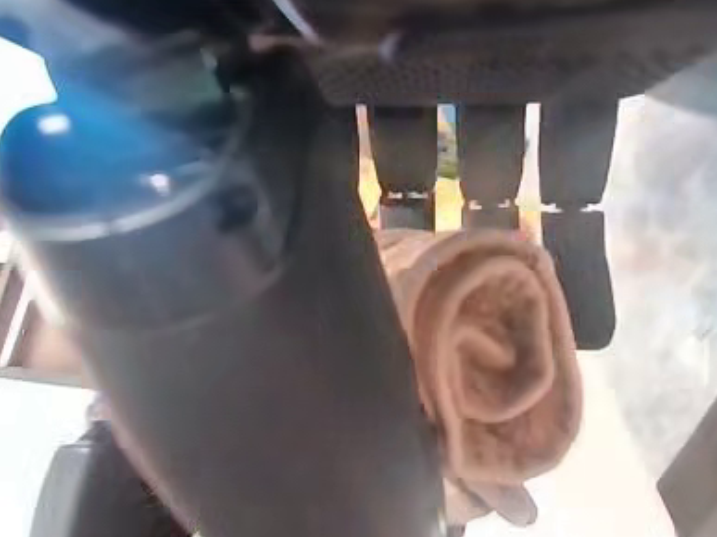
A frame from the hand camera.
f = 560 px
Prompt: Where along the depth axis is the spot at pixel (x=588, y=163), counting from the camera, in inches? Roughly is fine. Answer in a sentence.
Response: Relative to the camera, the spot at pixel (x=588, y=163) sits at a depth of 5 in.

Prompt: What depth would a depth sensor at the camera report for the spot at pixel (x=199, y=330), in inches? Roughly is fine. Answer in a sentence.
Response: From where the picture was taken, the spot at pixel (x=199, y=330) is about 2 in away.

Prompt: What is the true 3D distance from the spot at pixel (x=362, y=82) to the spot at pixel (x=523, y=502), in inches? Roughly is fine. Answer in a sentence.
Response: As the crow flies, the spot at pixel (x=362, y=82) to the spot at pixel (x=523, y=502) is 3 in.

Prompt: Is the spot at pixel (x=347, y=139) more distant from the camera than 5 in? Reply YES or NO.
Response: NO

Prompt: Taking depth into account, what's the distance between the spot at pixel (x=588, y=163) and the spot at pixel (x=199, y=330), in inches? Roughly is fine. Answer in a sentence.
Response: The 3D distance between the spot at pixel (x=588, y=163) and the spot at pixel (x=199, y=330) comes to 4 in.

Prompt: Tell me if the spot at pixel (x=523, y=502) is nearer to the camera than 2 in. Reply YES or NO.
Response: NO

